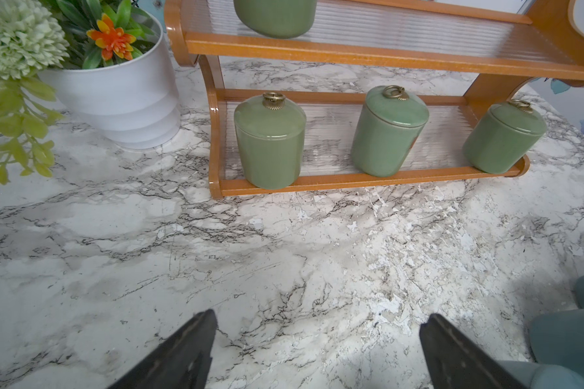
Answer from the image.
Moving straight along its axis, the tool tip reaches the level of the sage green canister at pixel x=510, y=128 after twenty-three centimetres.
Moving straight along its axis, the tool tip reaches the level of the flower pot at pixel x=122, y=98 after eighteen centimetres.
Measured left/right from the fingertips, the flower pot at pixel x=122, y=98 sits twenty centimetres left.
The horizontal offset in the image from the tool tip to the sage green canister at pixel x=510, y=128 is twenty-six centimetres right.
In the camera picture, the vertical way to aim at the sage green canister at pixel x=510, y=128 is up.
